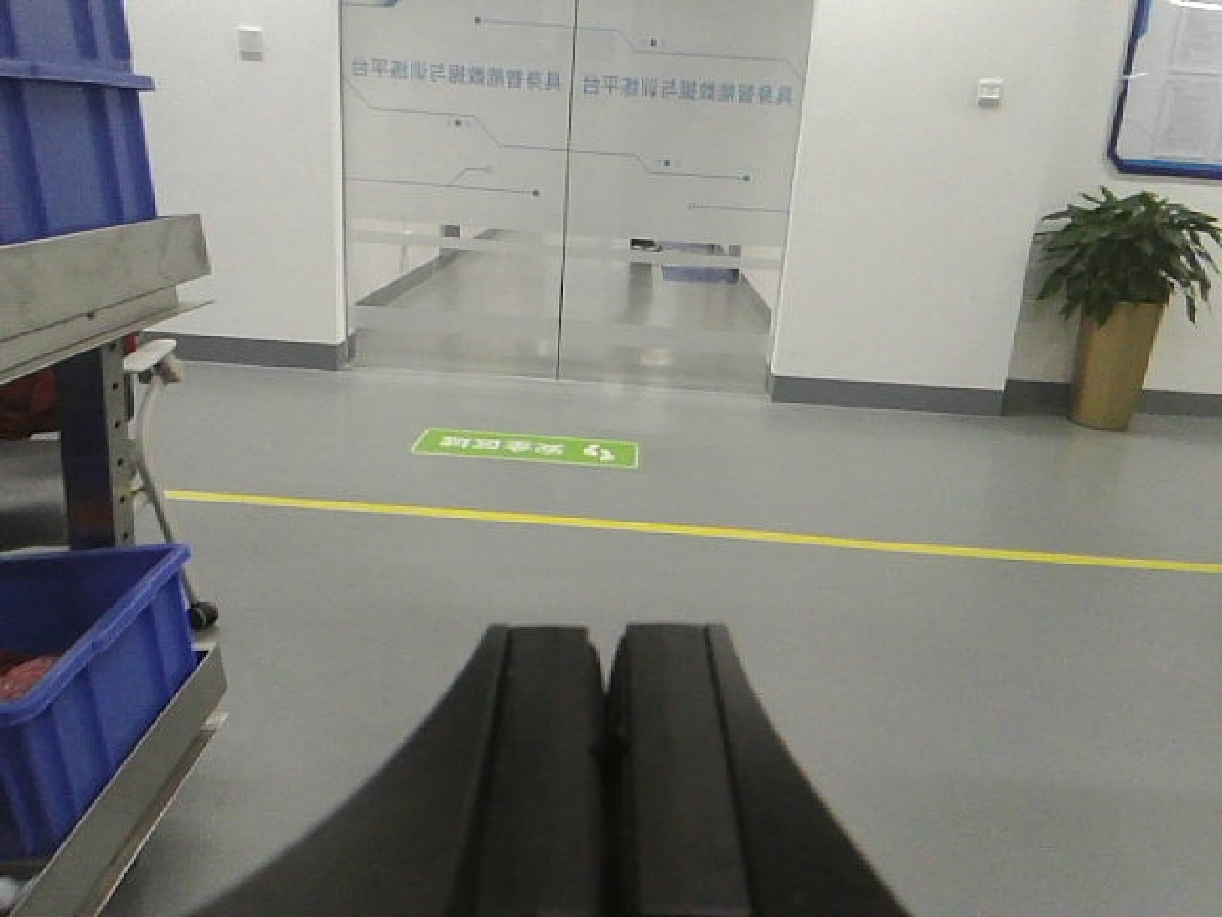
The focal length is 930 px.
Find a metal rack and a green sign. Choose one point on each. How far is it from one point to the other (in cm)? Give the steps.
Metal rack: at (96, 287), depth ≈ 86.4 cm
Green sign: at (526, 449), depth ≈ 319.5 cm
Offset in the image plane ≈ 32.2 cm
Depth offset = 319.5 − 86.4 = 233.1 cm
Total distance = √(offset in the image plane² + depth offset²) = √(32.2² + 233.1²) = 235.3 cm
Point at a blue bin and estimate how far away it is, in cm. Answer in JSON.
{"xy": [86, 669], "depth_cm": 93.6}
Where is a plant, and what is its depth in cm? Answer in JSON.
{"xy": [1117, 287], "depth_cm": 368.4}
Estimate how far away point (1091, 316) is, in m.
3.814
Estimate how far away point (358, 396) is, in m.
3.706
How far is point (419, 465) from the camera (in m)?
2.986
